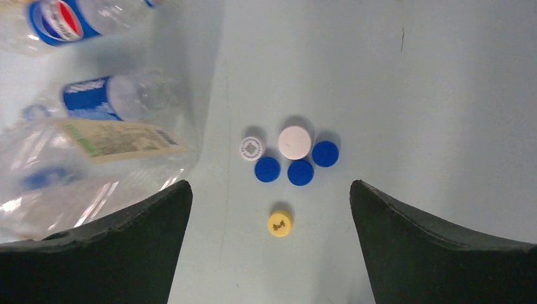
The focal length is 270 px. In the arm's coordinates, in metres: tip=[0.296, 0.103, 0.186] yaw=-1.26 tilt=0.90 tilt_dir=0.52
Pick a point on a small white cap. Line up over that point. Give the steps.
Small white cap: at (295, 137)
Going straight down, the gripper lands at: (309, 165)
Error right in the image ≈ -0.016 m
Error up in the image ≈ 0.031 m
Image right, in the arm's axes = (cos(yaw), sin(yaw)) = (cos(-1.26), sin(-1.26)) = (0.306, -0.952)
Image up, in the arm's axes = (-sin(yaw), cos(yaw)) = (0.952, 0.306)
Move = error right × image right + error up × image up = -0.016 × (0.306, -0.952) + 0.031 × (0.952, 0.306) = (0.025, 0.025) m
Goal = tip + move = (0.296, 0.103) + (0.025, 0.025) = (0.321, 0.128) m
Distance to move = √(0.025² + 0.025²) = 0.035 m
Lined up already (within 0.02 m)? 0.035 ≥ 0.02, so no
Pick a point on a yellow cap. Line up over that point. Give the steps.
Yellow cap: at (280, 220)
Going straight down, the gripper lands at: (309, 165)
Error right in the image ≈ -0.034 m
Error up in the image ≈ -0.065 m
Image right, in the arm's axes = (cos(yaw), sin(yaw)) = (cos(-1.26), sin(-1.26)) = (0.306, -0.952)
Image up, in the arm's axes = (-sin(yaw), cos(yaw)) = (0.952, 0.306)
Move = error right × image right + error up × image up = -0.034 × (0.306, -0.952) + (-0.065) × (0.952, 0.306) = (-0.072, 0.012) m
Goal = tip + move = (0.296, 0.103) + (-0.072, 0.012) = (0.224, 0.115) m
Distance to move = √((-0.072)² + 0.012²) = 0.073 m
Lined up already (within 0.02 m)? 0.073 ≥ 0.02, so no
